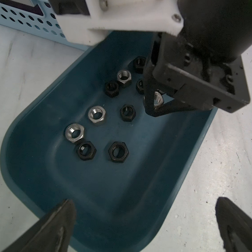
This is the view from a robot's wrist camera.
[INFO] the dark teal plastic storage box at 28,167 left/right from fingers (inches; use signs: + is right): -4
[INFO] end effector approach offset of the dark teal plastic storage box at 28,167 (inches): 2
